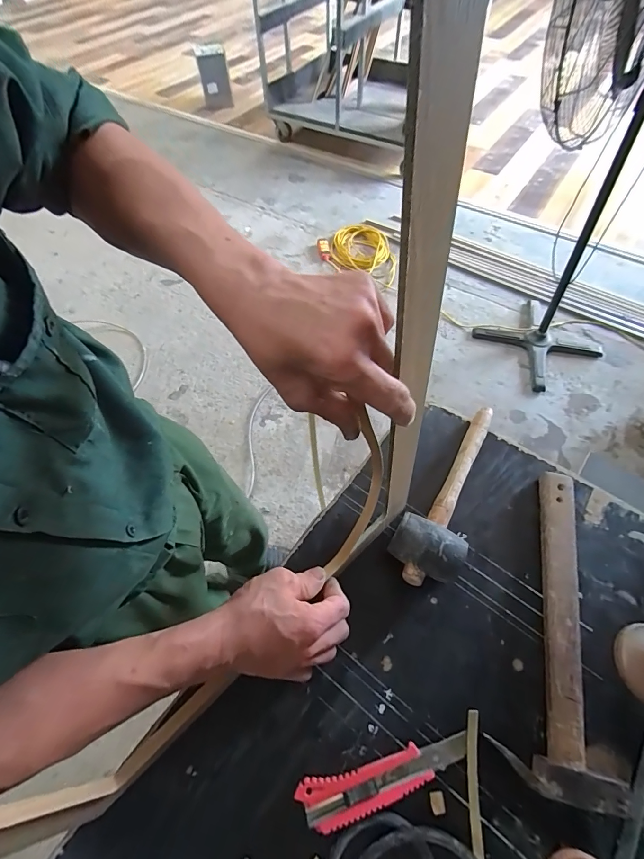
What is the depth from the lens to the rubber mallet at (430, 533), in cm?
48.6
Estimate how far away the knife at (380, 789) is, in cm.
35.5
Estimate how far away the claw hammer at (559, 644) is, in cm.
42.2
